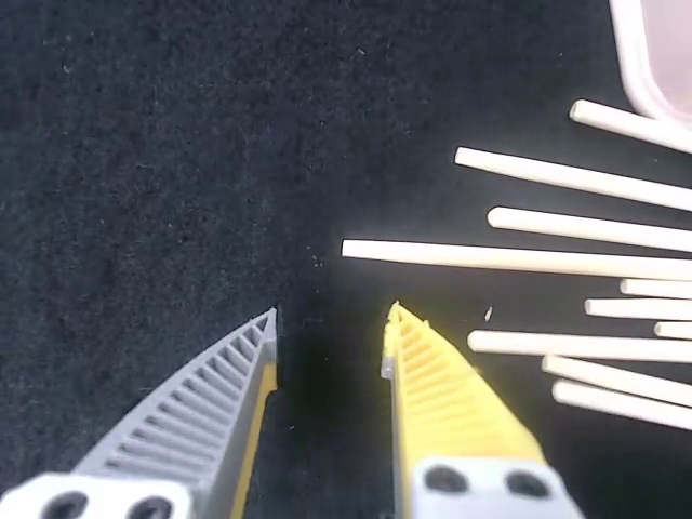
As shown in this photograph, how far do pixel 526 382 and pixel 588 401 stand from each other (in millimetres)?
18

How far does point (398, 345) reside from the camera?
0.114 metres

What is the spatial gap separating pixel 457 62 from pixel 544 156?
0.036 m

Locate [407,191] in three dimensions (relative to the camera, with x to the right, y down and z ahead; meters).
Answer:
(0.021, -0.017, 0.139)

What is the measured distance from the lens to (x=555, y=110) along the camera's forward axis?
0.461 ft

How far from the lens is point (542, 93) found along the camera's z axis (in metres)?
0.141

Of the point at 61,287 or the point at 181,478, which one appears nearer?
the point at 181,478

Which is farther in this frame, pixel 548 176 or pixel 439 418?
pixel 548 176

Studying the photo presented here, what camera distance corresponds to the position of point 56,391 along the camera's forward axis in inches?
5.17

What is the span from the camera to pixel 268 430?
0.133 metres

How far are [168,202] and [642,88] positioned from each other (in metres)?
0.137

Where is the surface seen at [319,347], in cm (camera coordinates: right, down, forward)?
(-0.4, 2.6, 13.5)

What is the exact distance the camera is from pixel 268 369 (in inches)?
4.72

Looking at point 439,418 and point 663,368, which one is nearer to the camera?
point 439,418

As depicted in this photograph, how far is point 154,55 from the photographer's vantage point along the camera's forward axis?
0.138 metres

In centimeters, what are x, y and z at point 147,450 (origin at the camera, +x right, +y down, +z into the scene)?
(-3.2, 3.4, 8.5)

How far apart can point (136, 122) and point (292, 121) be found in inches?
1.69

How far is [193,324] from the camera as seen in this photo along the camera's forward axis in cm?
13.4

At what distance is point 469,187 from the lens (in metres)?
0.139

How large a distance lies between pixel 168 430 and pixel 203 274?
2.02 inches

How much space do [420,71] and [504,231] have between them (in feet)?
0.169
